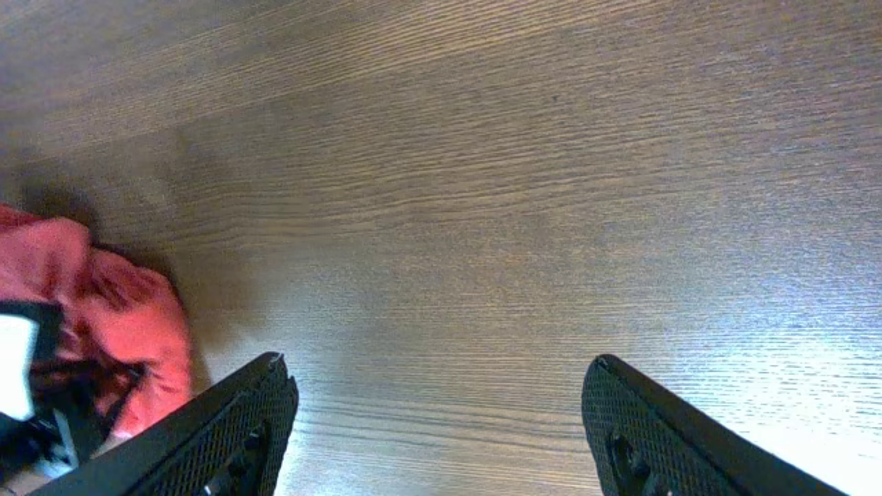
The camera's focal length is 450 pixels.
Prompt: State whether the orange-red cloth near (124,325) appears left or right of the gripper.
Response: left

Prompt: From the fingertips, how far forward (along the gripper axis) is the orange-red cloth in cm?
Response: 22.4

